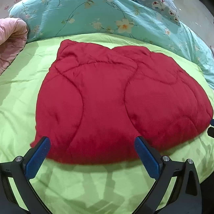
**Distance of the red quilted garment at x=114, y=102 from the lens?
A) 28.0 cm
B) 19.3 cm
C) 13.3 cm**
C

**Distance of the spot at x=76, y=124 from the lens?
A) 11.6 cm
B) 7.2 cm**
A

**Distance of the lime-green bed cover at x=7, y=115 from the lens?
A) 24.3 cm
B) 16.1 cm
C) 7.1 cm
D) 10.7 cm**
B

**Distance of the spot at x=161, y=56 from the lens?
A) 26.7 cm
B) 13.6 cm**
A

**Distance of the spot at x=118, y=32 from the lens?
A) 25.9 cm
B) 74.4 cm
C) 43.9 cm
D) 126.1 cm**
C

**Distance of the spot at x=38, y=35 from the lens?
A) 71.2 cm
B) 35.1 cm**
B

